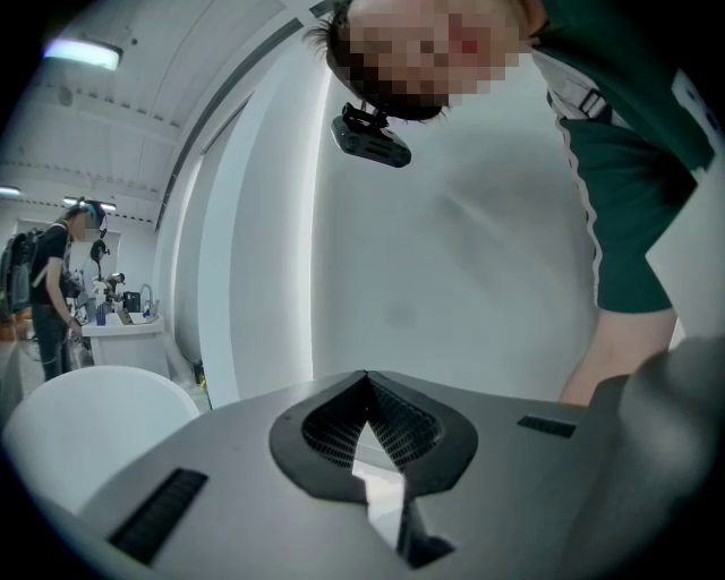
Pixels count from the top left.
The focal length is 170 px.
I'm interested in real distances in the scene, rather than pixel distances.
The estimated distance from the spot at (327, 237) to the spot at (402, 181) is 184 millimeters.
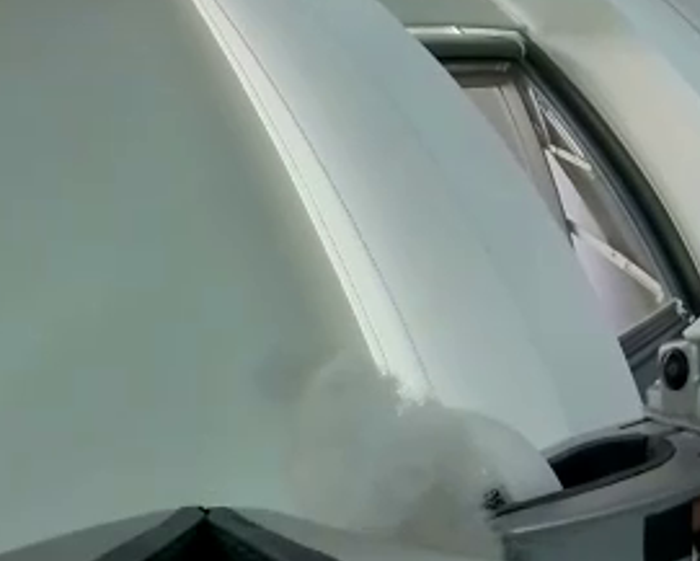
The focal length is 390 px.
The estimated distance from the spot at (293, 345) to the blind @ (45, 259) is 321 millimeters.
